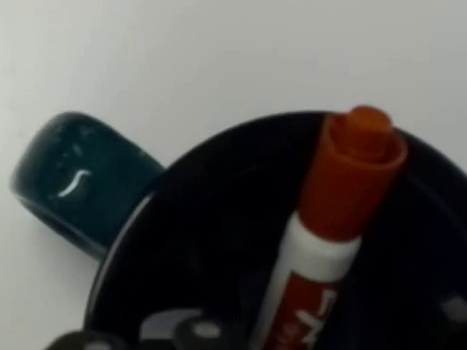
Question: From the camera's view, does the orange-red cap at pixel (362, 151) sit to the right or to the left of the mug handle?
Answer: Right

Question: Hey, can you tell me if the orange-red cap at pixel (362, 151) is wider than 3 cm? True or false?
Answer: False

